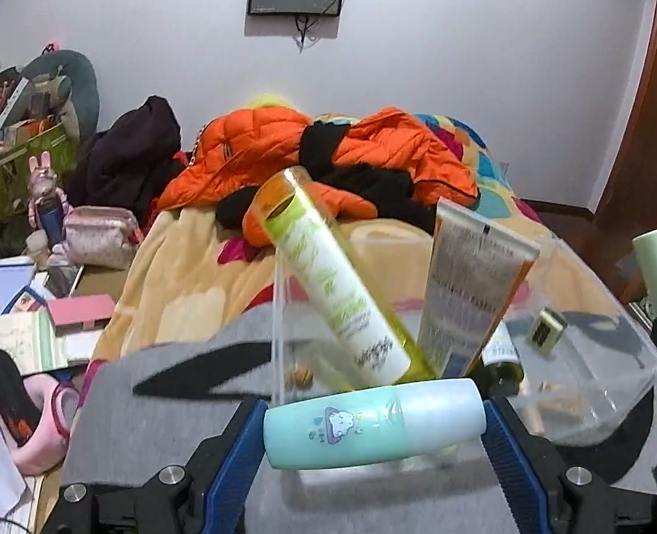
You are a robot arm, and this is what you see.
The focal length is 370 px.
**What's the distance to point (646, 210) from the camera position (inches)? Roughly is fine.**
62 in

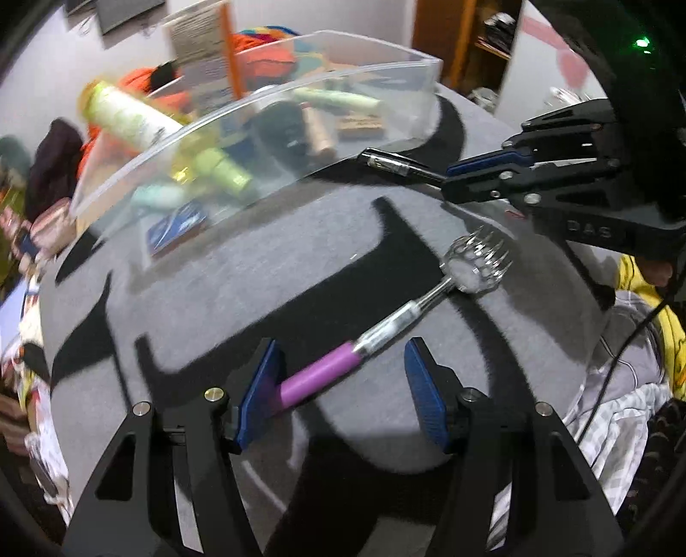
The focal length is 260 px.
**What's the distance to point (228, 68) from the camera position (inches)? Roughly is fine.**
4 in

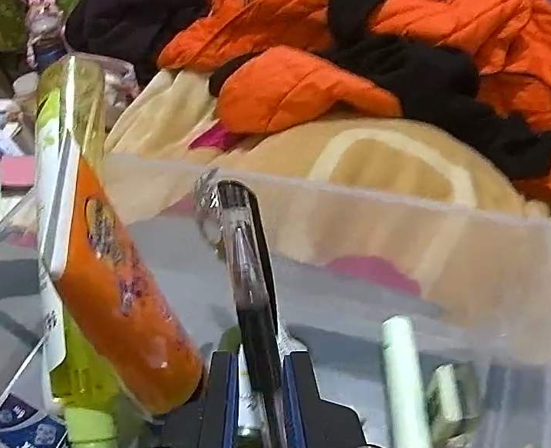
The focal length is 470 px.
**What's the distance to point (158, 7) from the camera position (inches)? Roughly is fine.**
35 in

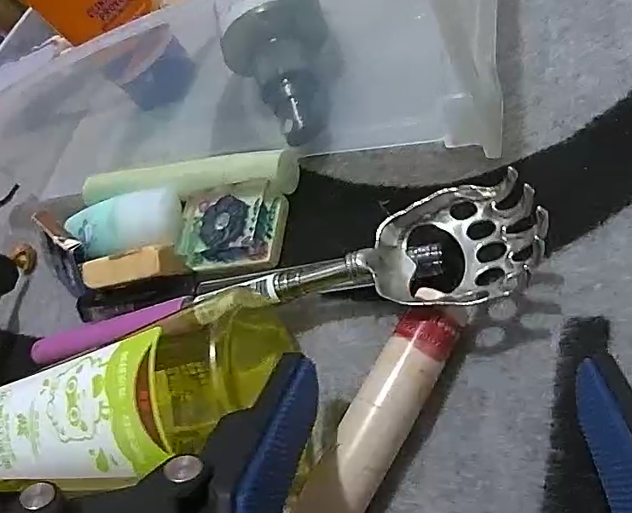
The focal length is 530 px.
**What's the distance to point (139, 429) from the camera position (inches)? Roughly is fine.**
5 in

